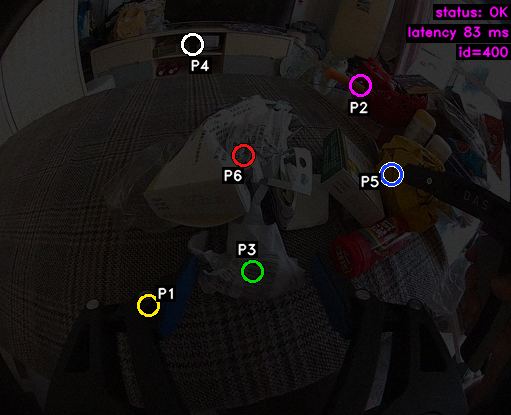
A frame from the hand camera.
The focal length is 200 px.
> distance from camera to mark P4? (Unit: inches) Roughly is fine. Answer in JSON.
{"answer_in": 41}
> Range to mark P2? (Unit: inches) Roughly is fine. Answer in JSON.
{"answer_in": 13}
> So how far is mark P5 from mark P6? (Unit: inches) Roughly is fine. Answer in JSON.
{"answer_in": 6}
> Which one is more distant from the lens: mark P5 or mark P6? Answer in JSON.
{"answer": "mark P5"}
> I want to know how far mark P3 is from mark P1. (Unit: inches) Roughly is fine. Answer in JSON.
{"answer_in": 2}
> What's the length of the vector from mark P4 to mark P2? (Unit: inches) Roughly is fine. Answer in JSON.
{"answer_in": 54}
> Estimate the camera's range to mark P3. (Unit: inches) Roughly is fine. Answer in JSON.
{"answer_in": 4}
